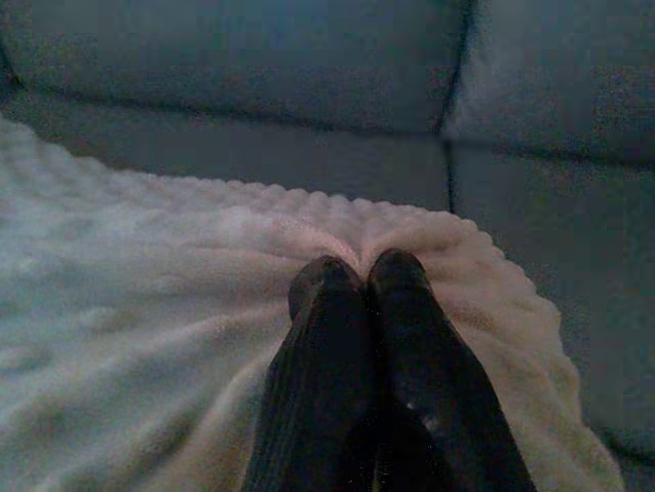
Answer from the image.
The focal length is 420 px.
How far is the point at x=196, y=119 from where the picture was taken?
Roughly 40.0cm
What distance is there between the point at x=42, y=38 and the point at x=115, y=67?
Roughly 7.4cm
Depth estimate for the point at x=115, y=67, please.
Roughly 40.9cm
